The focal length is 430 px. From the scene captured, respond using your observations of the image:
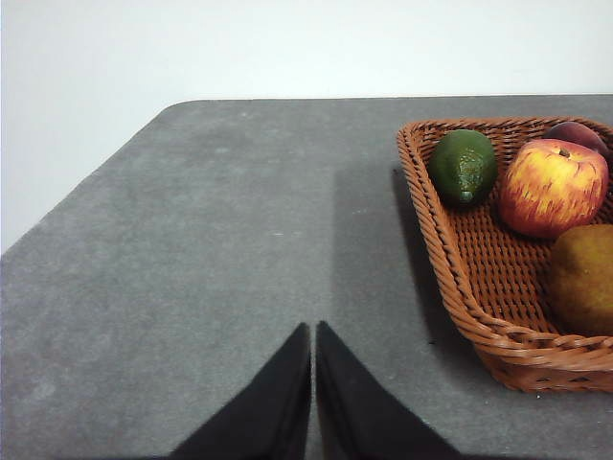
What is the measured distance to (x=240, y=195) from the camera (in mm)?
437

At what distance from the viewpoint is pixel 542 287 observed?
293 millimetres

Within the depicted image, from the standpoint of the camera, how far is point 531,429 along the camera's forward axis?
220mm

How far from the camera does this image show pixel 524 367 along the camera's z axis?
0.21 meters

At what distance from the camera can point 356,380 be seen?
0.09 metres

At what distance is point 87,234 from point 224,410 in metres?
0.35

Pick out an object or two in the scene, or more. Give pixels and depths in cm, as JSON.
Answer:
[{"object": "brownish-olive fruit", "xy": [583, 278], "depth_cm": 24.0}, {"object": "red-yellow apple", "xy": [553, 187], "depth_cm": 30.0}, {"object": "brown wicker basket", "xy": [450, 260], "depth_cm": 23.9}, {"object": "dark plum", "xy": [575, 132], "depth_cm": 35.9}, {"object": "dark green fruit", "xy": [465, 166], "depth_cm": 35.2}]

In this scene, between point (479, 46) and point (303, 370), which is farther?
point (479, 46)

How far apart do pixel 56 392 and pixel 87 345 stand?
0.04 metres

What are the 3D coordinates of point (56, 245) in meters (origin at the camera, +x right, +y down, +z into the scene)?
(-0.217, 0.013, 0.369)

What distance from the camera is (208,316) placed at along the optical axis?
0.29 m

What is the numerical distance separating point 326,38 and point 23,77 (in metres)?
0.49

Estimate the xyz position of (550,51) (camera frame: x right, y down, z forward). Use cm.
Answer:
(36.0, -27.4, 66.5)

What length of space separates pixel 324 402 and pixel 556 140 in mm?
310

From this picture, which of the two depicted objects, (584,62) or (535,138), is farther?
(584,62)

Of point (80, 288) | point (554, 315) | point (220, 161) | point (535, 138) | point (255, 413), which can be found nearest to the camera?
point (255, 413)

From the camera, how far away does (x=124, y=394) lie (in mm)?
243

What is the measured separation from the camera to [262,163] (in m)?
0.50
